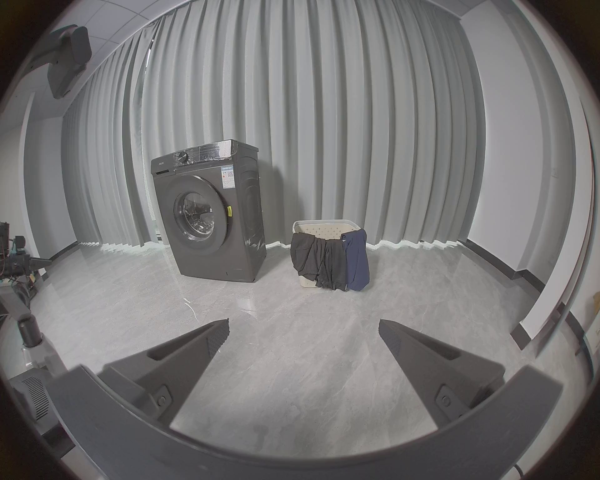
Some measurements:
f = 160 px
In this image, the depth of point (251, 327) is roughly 71.7 centimeters.
Seen from the camera, point (294, 94) lies at a depth of 100.9 centimeters.
The estimated distance from point (251, 327) to point (295, 238) is 49.7 centimeters.
The distance from the camera to point (446, 263) is 113.1 centimeters.
